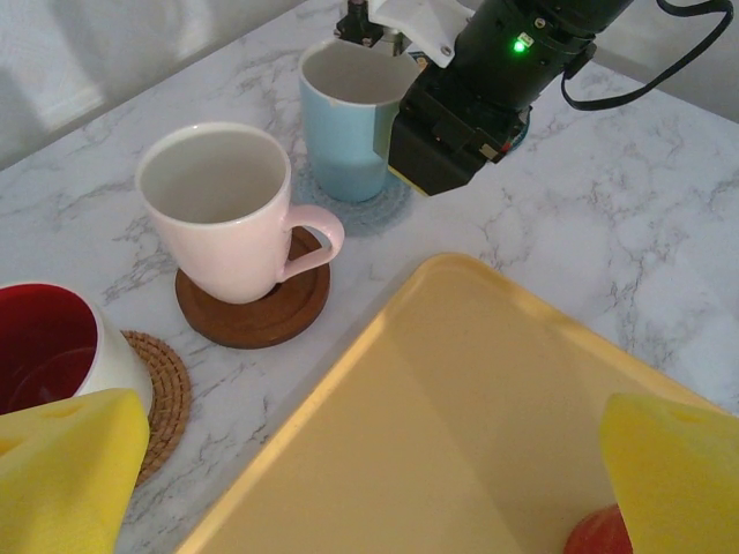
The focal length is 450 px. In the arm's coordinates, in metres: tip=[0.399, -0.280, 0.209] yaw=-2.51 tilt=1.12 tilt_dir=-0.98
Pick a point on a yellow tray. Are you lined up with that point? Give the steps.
Yellow tray: pixel (447, 435)
Where the gripper would land if lowered straight down: (345, 518)
Gap right in the picture ≈ 0.061 m
Gap up in the picture ≈ 0.048 m
Picture right, in the arm's axes = (cos(yaw), sin(yaw)) = (cos(-2.51), sin(-2.51)) = (-0.807, -0.590)
Picture up, in the arm's axes = (-sin(yaw), cos(yaw)) = (0.590, -0.807)
Move = gap right × picture right + gap up × picture up = 0.061 × (-0.807, -0.590) + 0.048 × (0.590, -0.807) = (-0.021, -0.075) m
New position = tip + move = (0.399, -0.280) + (-0.021, -0.075) = (0.378, -0.355) m
Distance to move = √((-0.021)² + (-0.075)²) = 0.078 m
Lined up (within 0.02 m)? 0.078 ≥ 0.02, so no
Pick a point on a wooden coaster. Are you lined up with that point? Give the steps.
Wooden coaster: pixel (266, 322)
Where the gripper would land if lowered straight down: (345, 518)
Gap right in the picture ≈ -0.060 m
Gap up in the picture ≈ 0.117 m
Picture right, in the arm's axes = (cos(yaw), sin(yaw)) = (cos(-2.51), sin(-2.51)) = (-0.807, -0.590)
Picture up, in the arm's axes = (-sin(yaw), cos(yaw)) = (0.590, -0.807)
Move = gap right × picture right + gap up × picture up = -0.060 × (-0.807, -0.590) + 0.117 × (0.590, -0.807) = (0.117, -0.059) m
New position = tip + move = (0.399, -0.280) + (0.117, -0.059) = (0.516, -0.339) m
Distance to move = √(0.117² + (-0.059)²) = 0.131 m
Lined up (within 0.02 m)? 0.131 ≥ 0.02, so no
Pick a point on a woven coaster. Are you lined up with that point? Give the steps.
Woven coaster: pixel (168, 416)
Where the gripper would land if lowered straight down: (345, 518)
Gap right in the picture ≈ -0.110 m
Gap up in the picture ≈ 0.052 m
Picture right, in the arm's axes = (cos(yaw), sin(yaw)) = (cos(-2.51), sin(-2.51)) = (-0.807, -0.590)
Picture up, in the arm's axes = (-sin(yaw), cos(yaw)) = (0.590, -0.807)
Move = gap right × picture right + gap up × picture up = -0.110 × (-0.807, -0.590) + 0.052 × (0.590, -0.807) = (0.119, 0.023) m
New position = tip + move = (0.399, -0.280) + (0.119, 0.023) = (0.518, -0.257) m
Distance to move = √(0.119² + 0.023²) = 0.121 m
Lined up (within 0.02 m)? 0.121 ≥ 0.02, so no
